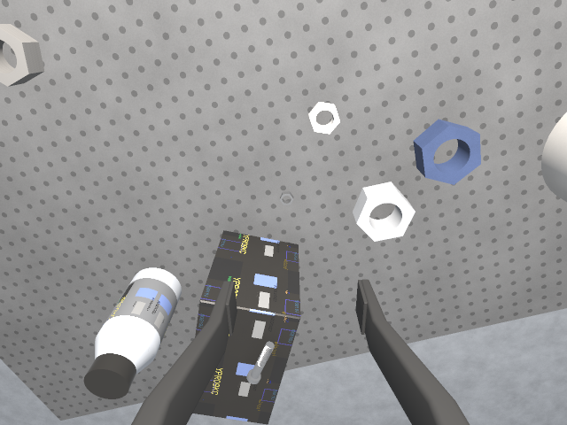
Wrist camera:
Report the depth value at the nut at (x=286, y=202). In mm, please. 288 millimetres
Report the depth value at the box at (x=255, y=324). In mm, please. 232 millimetres
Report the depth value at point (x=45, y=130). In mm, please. 268 millimetres
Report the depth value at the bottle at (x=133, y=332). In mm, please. 259 millimetres
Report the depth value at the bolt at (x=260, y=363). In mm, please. 237 millimetres
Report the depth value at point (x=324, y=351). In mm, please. 366 millimetres
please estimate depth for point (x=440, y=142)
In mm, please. 246 millimetres
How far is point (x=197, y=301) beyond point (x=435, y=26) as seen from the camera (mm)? 107 millimetres
